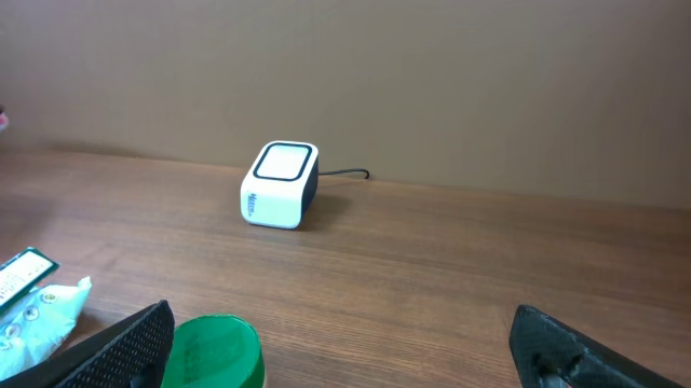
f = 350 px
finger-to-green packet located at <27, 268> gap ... 35.0 cm.
